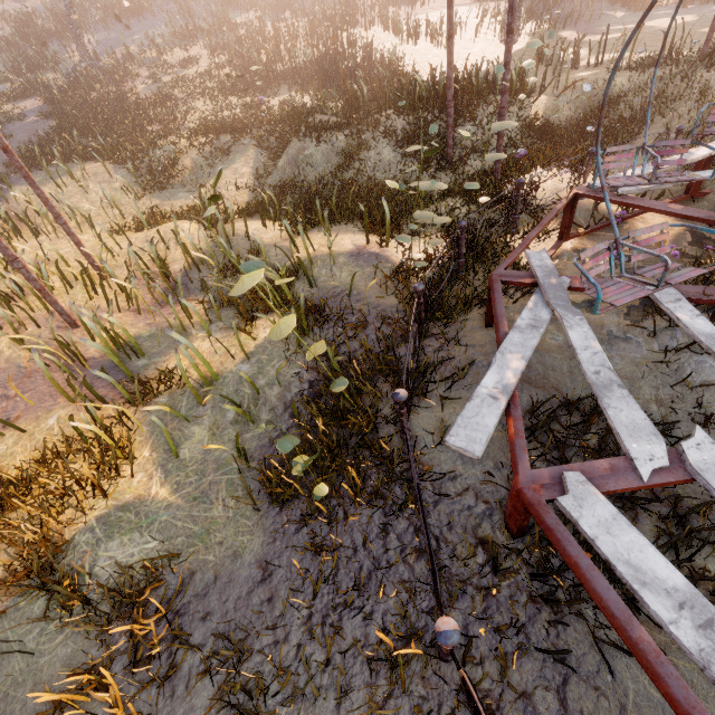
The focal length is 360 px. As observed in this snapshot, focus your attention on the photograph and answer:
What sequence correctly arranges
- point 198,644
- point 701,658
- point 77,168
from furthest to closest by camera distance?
point 77,168 > point 198,644 > point 701,658

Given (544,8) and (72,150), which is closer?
(72,150)

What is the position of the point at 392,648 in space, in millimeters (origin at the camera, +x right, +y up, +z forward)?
(281, -2323, 2854)

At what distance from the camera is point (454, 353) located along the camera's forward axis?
522 cm

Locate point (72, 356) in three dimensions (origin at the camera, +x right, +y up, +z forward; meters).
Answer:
(-5.47, 0.01, 6.86)

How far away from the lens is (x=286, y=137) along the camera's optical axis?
13117mm

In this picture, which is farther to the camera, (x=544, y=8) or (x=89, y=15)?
(x=89, y=15)

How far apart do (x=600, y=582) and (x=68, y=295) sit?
10467 millimetres

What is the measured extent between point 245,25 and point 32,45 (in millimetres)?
14162

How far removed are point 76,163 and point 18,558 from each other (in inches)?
628

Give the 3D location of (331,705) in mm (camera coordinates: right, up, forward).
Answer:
(-209, -2770, 2846)

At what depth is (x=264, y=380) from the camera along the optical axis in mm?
5672

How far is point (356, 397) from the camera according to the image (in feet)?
15.3

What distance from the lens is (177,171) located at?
44.1 ft

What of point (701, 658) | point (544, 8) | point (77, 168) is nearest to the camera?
point (701, 658)

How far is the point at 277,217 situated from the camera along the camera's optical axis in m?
11.1

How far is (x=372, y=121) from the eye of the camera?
12031 mm

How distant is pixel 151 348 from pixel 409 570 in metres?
6.02

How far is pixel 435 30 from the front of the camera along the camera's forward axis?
62.0 feet

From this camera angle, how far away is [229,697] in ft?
9.35

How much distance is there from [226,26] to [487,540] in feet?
113

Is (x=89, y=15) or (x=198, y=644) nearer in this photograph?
(x=198, y=644)

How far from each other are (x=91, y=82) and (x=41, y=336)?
22126mm
